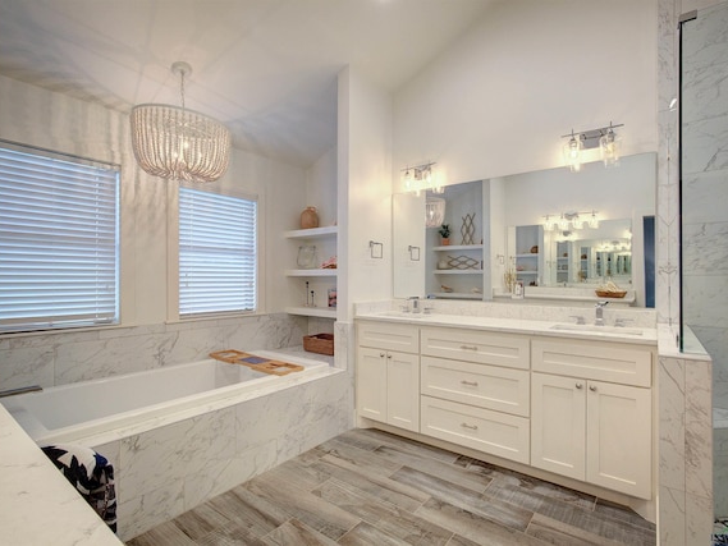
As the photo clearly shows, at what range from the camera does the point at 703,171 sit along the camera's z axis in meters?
2.18

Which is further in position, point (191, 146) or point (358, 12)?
point (358, 12)

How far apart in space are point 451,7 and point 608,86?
128cm

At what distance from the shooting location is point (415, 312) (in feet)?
10.9

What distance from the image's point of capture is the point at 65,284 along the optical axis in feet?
8.82

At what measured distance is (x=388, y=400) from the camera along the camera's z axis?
2.95 m

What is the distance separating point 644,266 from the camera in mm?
2390

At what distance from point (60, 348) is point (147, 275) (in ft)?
2.46

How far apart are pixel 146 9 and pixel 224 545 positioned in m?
2.85

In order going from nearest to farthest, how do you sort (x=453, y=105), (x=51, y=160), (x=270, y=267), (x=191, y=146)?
(x=191, y=146) < (x=51, y=160) < (x=453, y=105) < (x=270, y=267)

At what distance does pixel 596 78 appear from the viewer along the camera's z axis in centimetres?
258

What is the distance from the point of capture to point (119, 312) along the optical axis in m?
2.92

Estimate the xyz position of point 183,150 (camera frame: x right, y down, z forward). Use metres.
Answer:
(-1.03, -0.70, 2.19)

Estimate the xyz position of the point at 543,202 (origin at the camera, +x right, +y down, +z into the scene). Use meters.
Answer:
(1.28, -0.50, 2.78)

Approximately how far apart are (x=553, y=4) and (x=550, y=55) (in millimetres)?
361

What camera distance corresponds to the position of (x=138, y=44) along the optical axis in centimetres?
237

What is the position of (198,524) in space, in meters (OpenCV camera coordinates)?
(-0.82, 1.25, 1.91)

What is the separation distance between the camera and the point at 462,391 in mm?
2614

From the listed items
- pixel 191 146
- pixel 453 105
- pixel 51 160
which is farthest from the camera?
pixel 453 105

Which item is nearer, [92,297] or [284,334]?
[92,297]

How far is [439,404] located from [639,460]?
3.71 ft

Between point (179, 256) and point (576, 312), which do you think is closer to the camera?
point (576, 312)

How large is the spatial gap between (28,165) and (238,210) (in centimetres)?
160
